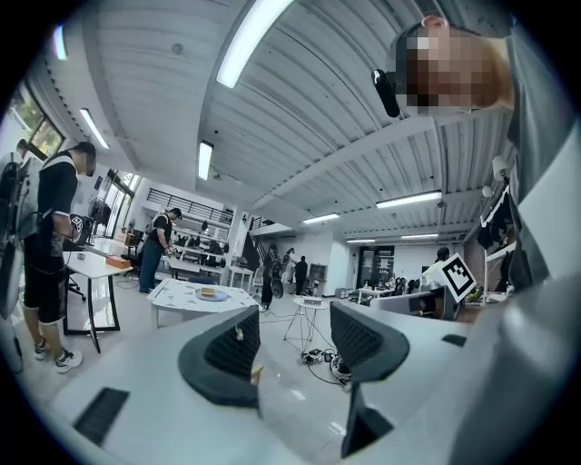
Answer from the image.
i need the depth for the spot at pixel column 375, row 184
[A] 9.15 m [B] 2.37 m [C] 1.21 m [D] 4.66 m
B
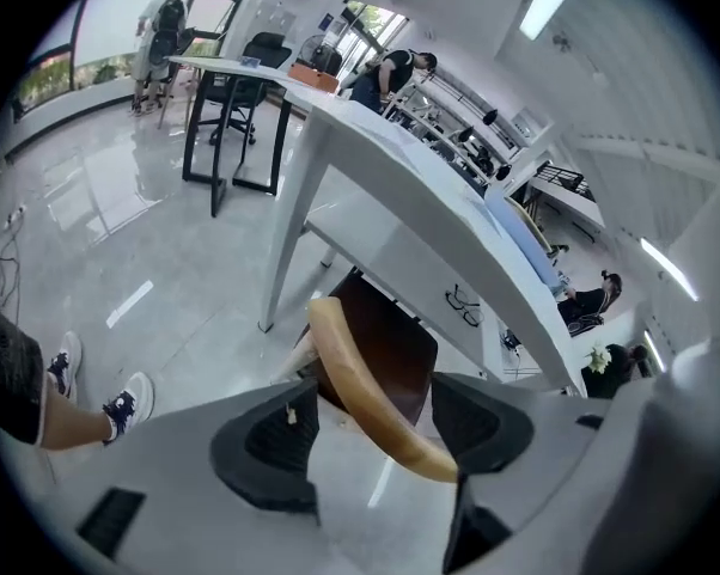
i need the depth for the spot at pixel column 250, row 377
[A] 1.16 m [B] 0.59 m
B
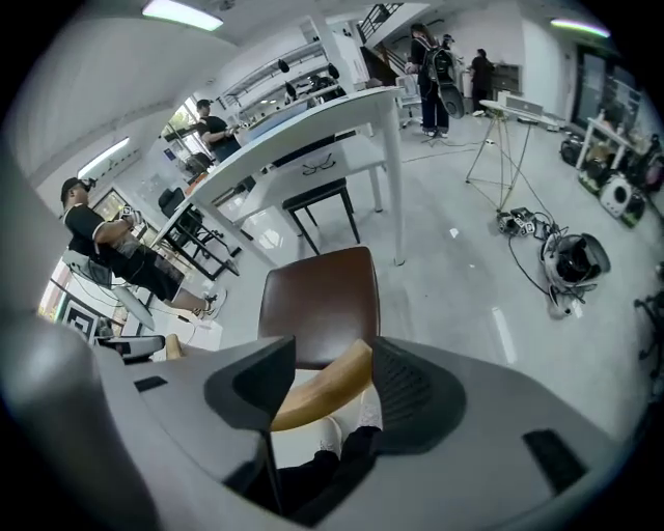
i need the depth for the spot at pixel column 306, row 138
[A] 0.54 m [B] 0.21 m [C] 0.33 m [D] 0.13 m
C
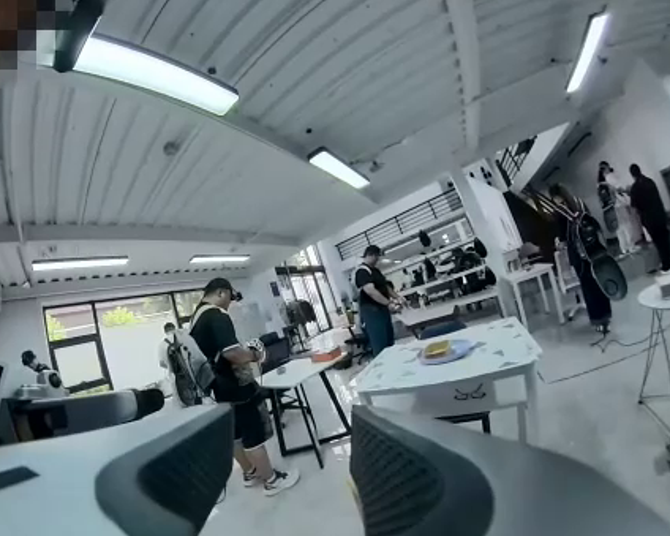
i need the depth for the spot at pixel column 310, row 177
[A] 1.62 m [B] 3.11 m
B
